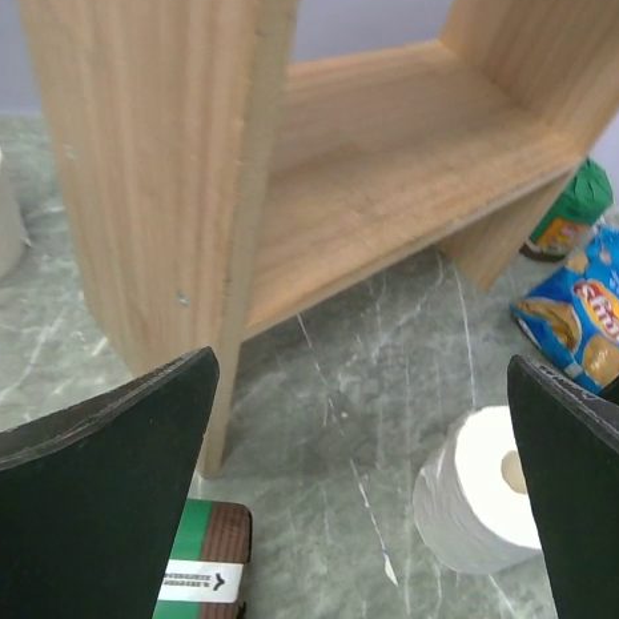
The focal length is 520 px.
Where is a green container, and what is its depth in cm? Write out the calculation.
Pixel: (585, 200)
Edge pixels: (541, 259), (604, 173)
Apparent size = √((604 − 541)² + (259 − 173)²) = 107 px
Actual size ≈ 13.6 cm
Distance = focal length × actual size ÷ apparent size = 520 × 13.6 ÷ 107 = 66.1 cm
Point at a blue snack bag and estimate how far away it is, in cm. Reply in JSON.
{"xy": [585, 316], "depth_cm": 60.5}
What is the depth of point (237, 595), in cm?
29.1
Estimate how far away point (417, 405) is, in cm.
52.5
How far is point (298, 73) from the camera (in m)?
0.426
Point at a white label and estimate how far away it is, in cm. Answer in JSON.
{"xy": [203, 582], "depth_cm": 28.7}
